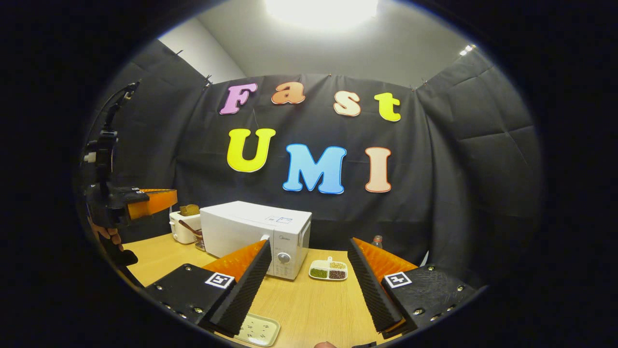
Q: From the camera, how far is pixel [264, 123], in inches? Reply in plain English.
A: The depth is 36.6 inches.
Q: How far into the scene is pixel [408, 108], counting from the camera, in inches? Reply in plain English.
A: 32.8 inches or so.
Q: am i right that pixel [244, 206] is further from camera than pixel [207, 241]
A: yes
Q: What's the 3D distance pixel [241, 96] to pixel [264, 123], in inches? Reply in plain English.
A: The distance is about 15.8 inches.
Q: the depth at pixel [241, 96], in inches? Reply in plain English.
A: Roughly 38.5 inches from the viewpoint.
